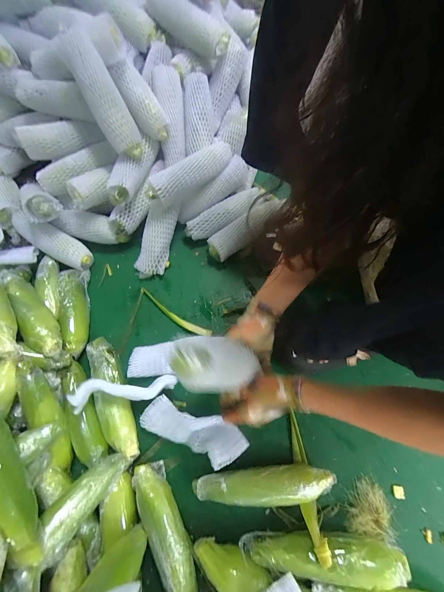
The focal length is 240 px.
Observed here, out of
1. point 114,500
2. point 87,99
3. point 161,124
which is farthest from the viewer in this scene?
point 161,124

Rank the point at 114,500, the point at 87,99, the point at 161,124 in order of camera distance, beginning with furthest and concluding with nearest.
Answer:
1. the point at 161,124
2. the point at 87,99
3. the point at 114,500

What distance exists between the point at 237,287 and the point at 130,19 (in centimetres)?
62.4

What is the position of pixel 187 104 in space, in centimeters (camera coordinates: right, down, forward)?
(-8.5, -47.5, 59.7)

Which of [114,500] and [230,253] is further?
[230,253]

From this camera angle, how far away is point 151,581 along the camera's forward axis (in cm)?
41.3

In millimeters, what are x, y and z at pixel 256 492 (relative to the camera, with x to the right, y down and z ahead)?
(57, 328, 402)

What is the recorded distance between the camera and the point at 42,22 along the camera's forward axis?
52.9cm

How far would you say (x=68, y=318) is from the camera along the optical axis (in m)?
0.528

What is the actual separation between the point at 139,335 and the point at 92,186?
357 millimetres

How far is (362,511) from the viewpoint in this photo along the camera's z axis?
0.416 meters

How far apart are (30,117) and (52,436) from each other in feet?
2.272

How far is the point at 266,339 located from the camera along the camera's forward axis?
43.1 centimetres

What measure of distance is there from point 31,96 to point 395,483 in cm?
105.4

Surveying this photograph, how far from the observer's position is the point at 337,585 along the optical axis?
1.206 ft

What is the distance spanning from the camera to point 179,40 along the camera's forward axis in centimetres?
60.6

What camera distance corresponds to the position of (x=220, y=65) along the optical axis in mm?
624

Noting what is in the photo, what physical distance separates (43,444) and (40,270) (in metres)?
0.379

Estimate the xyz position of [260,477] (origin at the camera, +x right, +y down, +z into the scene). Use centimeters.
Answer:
(6.6, 31.1, 41.2)

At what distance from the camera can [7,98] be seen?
0.583m

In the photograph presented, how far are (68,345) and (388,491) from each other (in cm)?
67.4

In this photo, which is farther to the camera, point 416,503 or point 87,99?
point 87,99

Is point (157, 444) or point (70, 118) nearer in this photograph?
point (157, 444)
